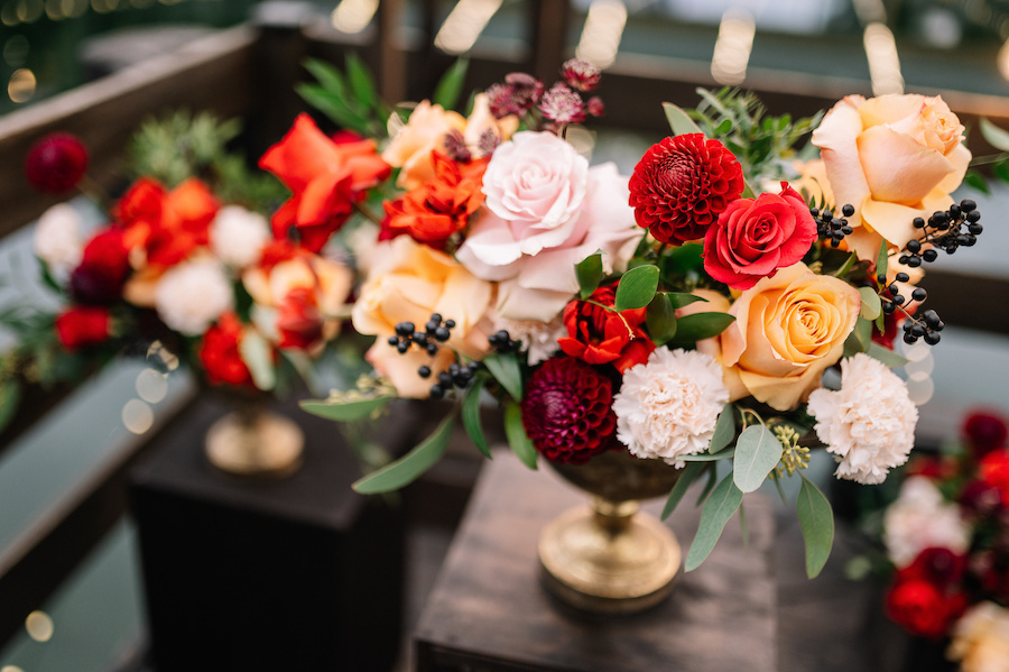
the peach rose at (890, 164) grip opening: 84 mm
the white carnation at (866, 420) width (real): 70 mm
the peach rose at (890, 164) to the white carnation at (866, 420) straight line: 138 mm
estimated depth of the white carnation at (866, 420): 512 mm
